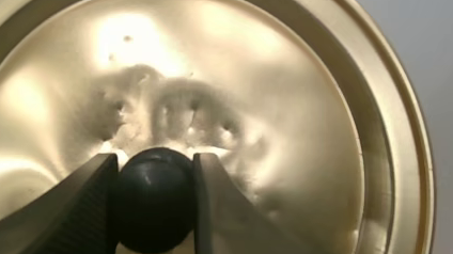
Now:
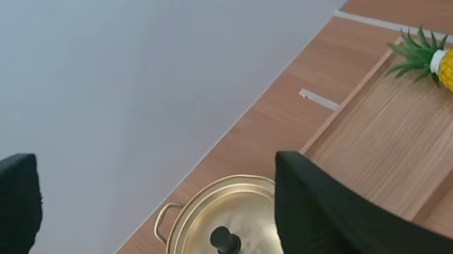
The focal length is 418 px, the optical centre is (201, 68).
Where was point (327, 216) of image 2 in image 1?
on the gripper
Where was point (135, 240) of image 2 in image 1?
out of view
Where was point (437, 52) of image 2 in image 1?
out of view
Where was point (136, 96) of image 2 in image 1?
hidden
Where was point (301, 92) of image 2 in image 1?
out of view
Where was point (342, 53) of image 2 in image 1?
out of view
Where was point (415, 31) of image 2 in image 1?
out of view
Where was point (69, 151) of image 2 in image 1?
out of view
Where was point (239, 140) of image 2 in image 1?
out of view
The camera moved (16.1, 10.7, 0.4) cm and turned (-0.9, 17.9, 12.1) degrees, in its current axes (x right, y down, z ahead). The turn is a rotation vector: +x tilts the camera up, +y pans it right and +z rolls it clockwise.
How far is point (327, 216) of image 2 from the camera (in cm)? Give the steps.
In image 1: it moves with the camera, so can't triangulate
Depth by eye ≈ 7.7 cm
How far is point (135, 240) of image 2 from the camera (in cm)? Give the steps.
In image 1: out of view, so can't triangulate
Depth by eye ≈ 61.9 cm
